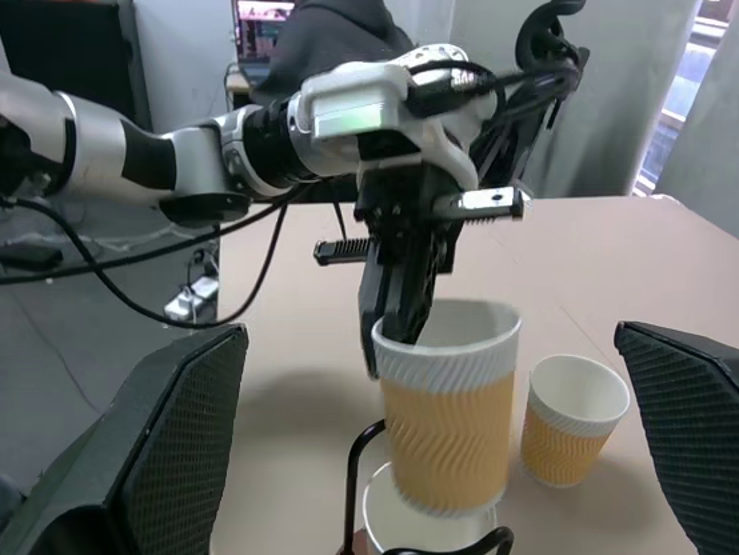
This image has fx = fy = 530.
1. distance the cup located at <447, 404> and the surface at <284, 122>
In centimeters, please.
22.7
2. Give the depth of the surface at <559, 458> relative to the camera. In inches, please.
15.5
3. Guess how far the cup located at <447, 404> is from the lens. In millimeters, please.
225
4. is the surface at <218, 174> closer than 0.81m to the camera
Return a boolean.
true
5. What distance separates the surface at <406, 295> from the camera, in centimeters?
27.0
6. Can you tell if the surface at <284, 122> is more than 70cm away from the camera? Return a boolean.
false
